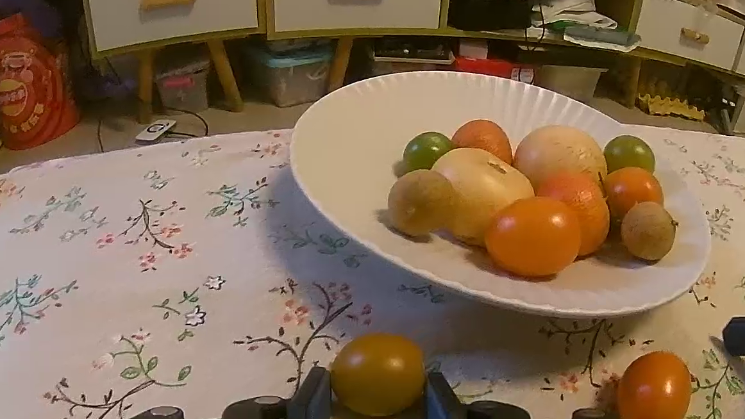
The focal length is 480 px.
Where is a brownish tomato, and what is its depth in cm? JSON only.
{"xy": [379, 375], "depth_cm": 14.5}
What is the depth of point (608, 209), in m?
0.198
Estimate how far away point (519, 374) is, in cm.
17.7
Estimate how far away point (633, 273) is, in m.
0.181
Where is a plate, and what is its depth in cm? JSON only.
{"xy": [326, 142], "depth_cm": 22.6}
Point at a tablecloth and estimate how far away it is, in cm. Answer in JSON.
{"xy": [68, 249], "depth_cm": 20.9}
